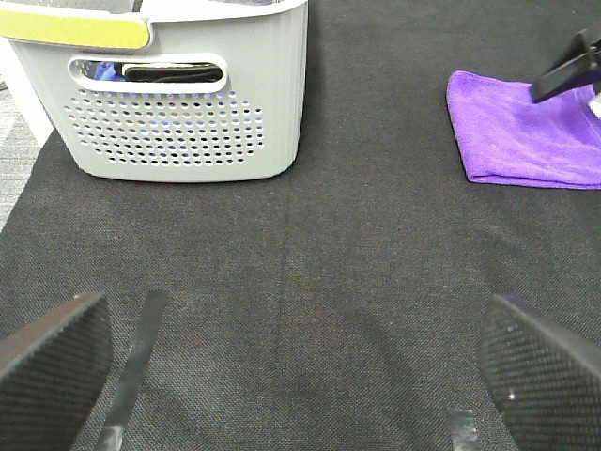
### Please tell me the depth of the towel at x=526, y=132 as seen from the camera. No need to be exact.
The depth of the towel at x=526, y=132 is 49 cm.

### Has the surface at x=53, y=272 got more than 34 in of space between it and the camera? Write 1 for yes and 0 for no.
0

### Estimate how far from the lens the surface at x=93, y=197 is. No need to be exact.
In this image, the depth of the surface at x=93, y=197 is roughly 47 cm.

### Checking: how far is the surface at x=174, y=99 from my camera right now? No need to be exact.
The surface at x=174, y=99 lies at roughly 38 cm from the camera.

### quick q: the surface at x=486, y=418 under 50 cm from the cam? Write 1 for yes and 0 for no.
1

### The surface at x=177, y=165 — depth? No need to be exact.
The surface at x=177, y=165 lies at roughly 45 cm from the camera.

